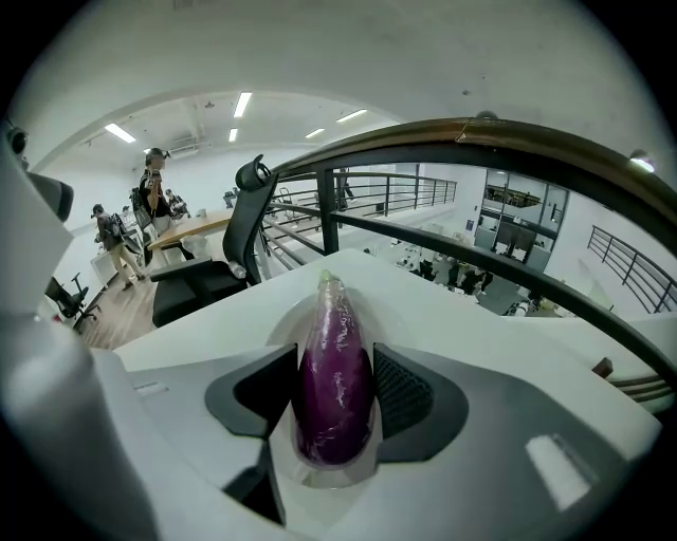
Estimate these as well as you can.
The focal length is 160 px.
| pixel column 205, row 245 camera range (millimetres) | 897 |
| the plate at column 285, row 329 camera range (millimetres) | 157 |
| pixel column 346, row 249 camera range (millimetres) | 320 |
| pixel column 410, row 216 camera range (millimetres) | 3743 |
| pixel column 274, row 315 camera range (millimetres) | 176 |
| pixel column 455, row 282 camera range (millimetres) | 4758 |
